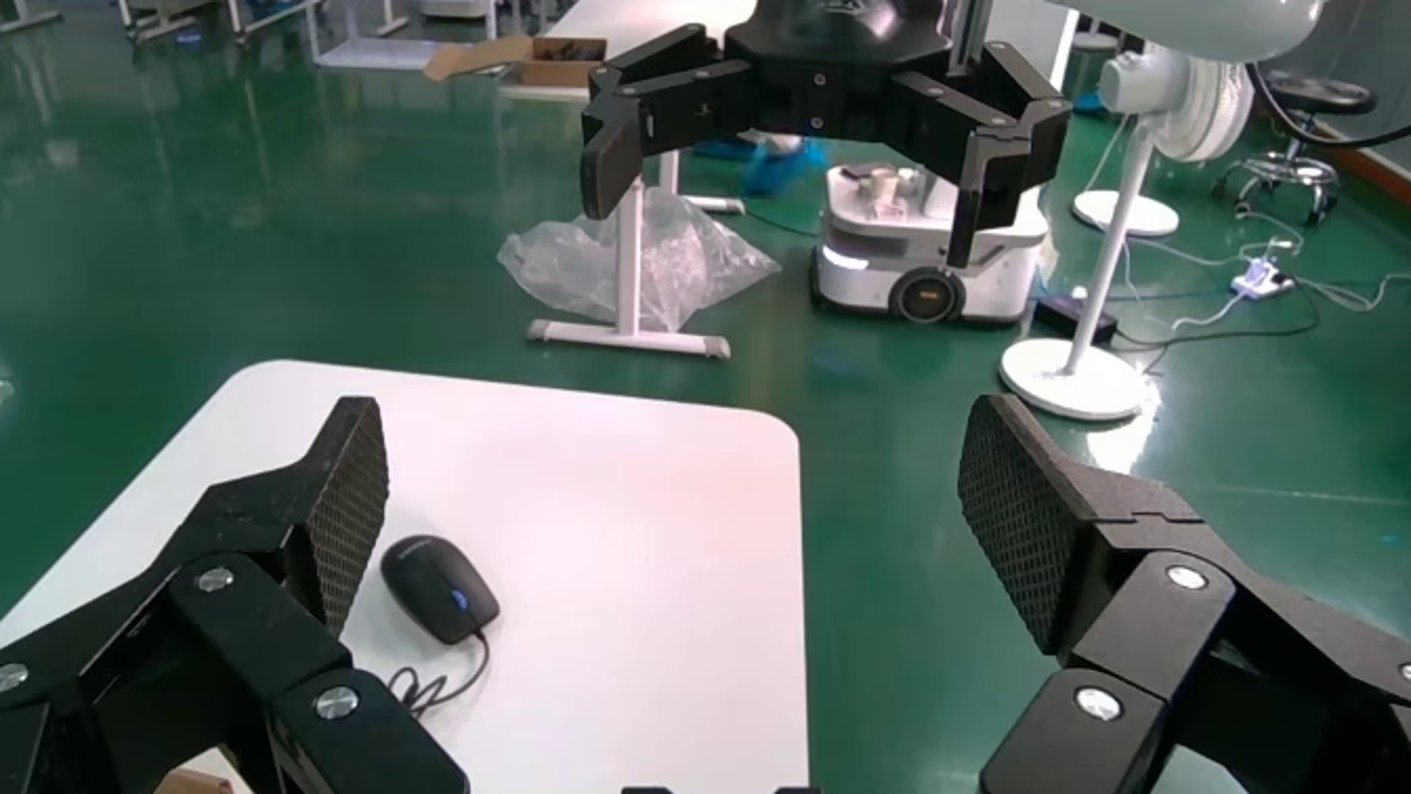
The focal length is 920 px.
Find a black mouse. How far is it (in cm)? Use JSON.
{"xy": [444, 595], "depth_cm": 60.9}
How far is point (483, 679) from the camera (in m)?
0.613
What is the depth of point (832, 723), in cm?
140.4
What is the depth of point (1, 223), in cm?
287.6
